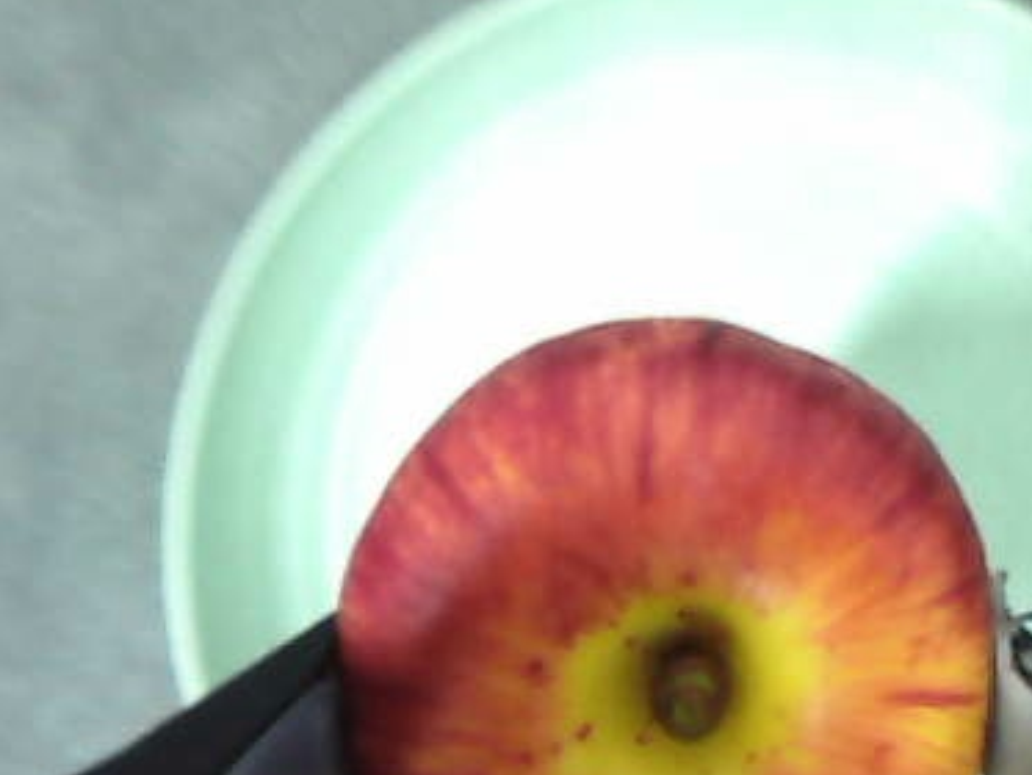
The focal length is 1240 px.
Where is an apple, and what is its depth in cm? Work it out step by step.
Location: (668, 602)
Endpoints: (343, 674), (990, 644)
Size in the image = √((990 − 343)² + (674 − 644)²) = 648 px
Real size ≈ 6.1 cm
Depth = focal length × real size / size in the image = 1240 × 6.1 / 648 = 11.7 cm
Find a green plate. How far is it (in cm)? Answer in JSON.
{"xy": [839, 148], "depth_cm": 23.1}
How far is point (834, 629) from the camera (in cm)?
11.4
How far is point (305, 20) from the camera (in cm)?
26.9
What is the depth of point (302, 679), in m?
0.111
